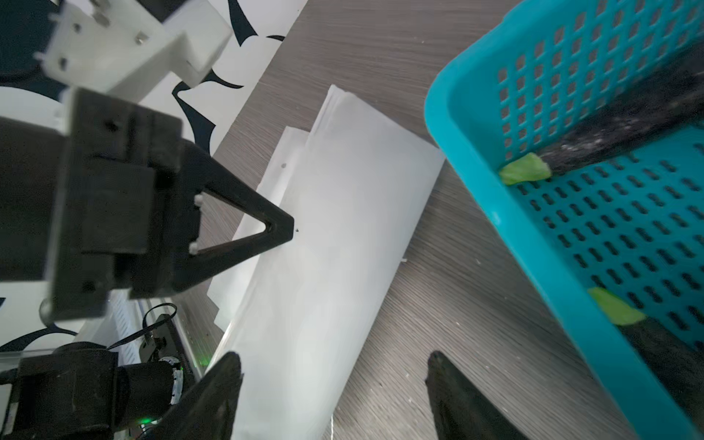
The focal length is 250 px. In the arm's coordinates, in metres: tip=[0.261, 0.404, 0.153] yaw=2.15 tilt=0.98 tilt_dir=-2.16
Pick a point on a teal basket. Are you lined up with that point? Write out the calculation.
Teal basket: at (605, 225)
Spot straight below the gripper: (426, 349)
Gap right in the picture ≈ 0.131 m
Gap up in the picture ≈ 0.076 m
Picture right, in the arm's axes = (cos(yaw), sin(yaw)) = (cos(2.15), sin(2.15)) = (-0.547, 0.837)
Picture up, in the arm's axes = (-sin(yaw), cos(yaw)) = (-0.837, -0.547)
Move = gap right × picture right + gap up × picture up = 0.131 × (-0.547, 0.837) + 0.076 × (-0.837, -0.547) = (-0.135, 0.068) m
Goal = tip + move = (0.261, 0.404) + (-0.135, 0.068) = (0.126, 0.472) m
Length of the move = √((-0.135)² + 0.068²) = 0.151 m
Lined up (within 0.02 m)? 0.151 ≥ 0.02, so no
